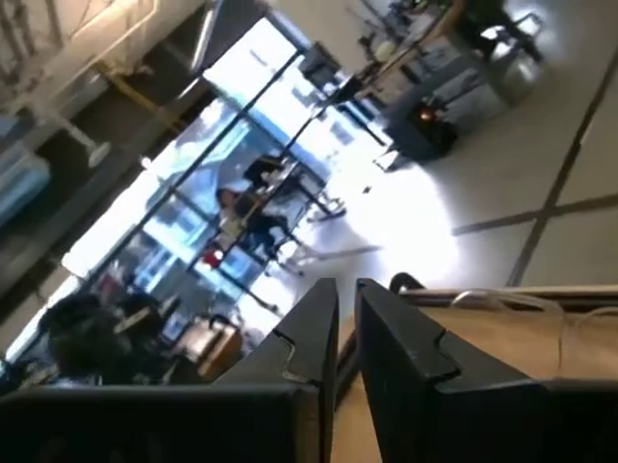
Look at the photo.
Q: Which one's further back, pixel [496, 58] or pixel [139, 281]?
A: Pixel [139, 281].
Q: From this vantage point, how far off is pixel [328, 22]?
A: Around 12.9 feet.
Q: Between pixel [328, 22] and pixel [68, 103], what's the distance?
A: Around 9.0 feet.
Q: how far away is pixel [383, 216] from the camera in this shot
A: Around 11.9 feet.
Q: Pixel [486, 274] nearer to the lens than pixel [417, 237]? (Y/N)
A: Y.
